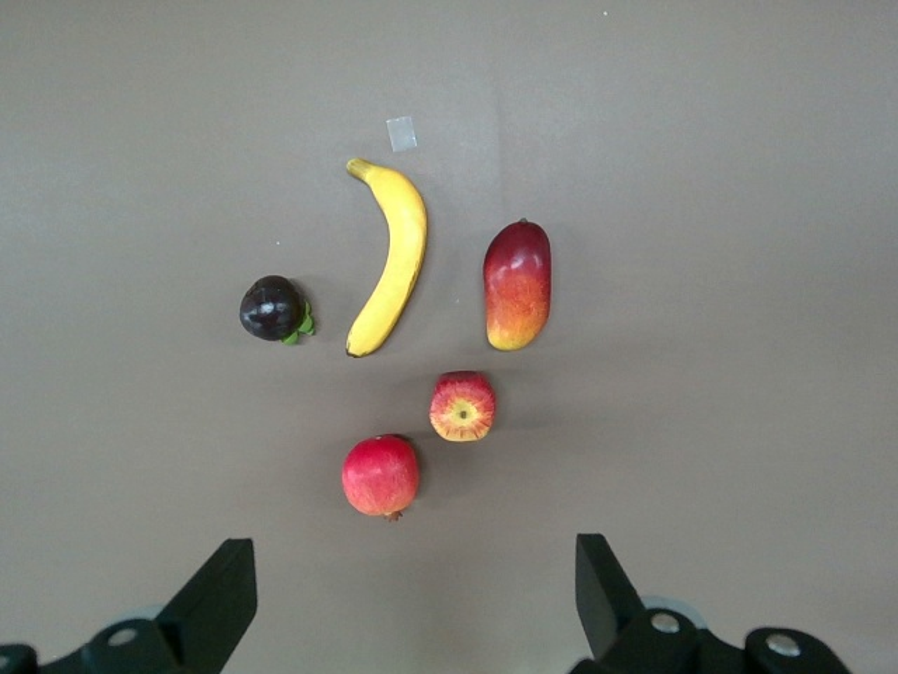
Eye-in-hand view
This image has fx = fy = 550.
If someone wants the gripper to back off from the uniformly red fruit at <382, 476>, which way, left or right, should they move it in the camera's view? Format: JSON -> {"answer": "right"}
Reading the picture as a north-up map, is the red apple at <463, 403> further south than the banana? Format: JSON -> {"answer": "yes"}
